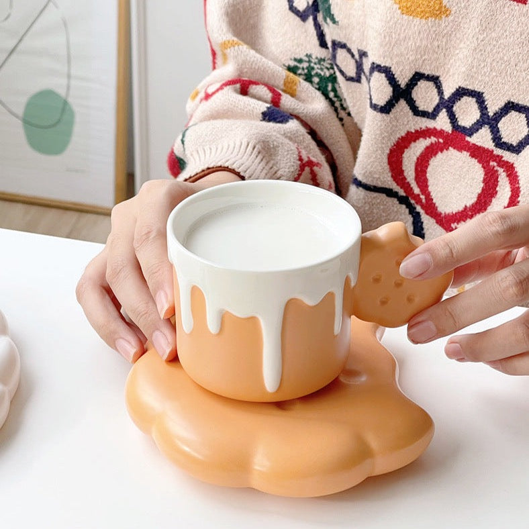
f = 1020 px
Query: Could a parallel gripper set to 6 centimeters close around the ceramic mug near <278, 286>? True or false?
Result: false
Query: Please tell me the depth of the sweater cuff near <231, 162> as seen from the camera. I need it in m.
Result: around 0.657 meters
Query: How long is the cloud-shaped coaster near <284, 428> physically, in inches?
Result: around 5.4 inches
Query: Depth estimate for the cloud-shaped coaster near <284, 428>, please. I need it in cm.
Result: around 46.4 centimeters
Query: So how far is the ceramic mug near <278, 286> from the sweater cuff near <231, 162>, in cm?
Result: around 23.6 centimeters
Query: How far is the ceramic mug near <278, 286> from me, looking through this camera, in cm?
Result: around 43.5 centimeters
